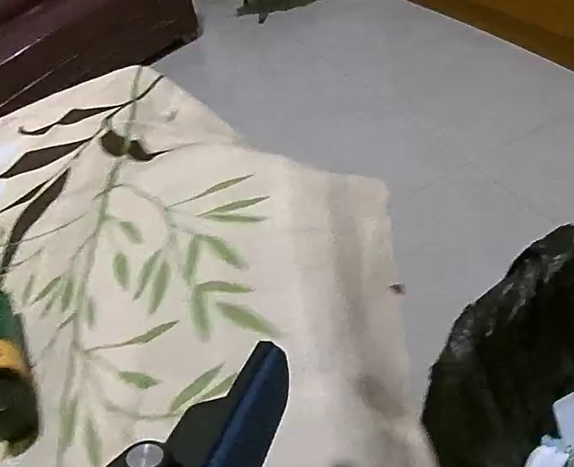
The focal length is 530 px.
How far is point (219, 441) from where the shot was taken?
8.7 cm

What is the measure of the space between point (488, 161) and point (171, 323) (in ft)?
3.511

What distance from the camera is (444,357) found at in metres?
0.290

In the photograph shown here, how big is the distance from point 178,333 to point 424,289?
78.8 centimetres

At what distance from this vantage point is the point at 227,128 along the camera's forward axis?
0.399 m

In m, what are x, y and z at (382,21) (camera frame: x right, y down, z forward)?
(0.322, -0.778, 1.810)

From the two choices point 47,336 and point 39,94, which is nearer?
point 47,336

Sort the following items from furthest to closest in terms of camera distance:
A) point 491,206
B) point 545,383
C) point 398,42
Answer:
point 398,42 → point 491,206 → point 545,383

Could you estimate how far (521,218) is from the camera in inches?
38.45

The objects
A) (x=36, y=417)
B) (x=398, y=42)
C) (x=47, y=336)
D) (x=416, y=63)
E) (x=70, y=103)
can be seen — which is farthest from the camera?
(x=398, y=42)

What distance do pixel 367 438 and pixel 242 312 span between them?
0.063 metres

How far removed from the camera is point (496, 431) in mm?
288

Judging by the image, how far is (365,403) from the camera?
0.531ft

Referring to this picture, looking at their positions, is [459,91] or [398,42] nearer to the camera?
[459,91]

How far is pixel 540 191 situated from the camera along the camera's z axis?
3.327ft

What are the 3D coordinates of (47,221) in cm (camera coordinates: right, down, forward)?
(-13.3, -0.6, 26.9)

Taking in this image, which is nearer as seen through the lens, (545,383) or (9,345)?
(9,345)

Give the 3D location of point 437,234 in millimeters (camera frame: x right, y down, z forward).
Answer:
(294, 3, 1007)

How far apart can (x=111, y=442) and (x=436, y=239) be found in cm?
90.5

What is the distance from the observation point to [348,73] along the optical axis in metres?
1.562

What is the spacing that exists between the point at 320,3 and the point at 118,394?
7.062 ft

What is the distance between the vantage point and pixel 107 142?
34.3 centimetres

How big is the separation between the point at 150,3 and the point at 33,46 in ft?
1.607
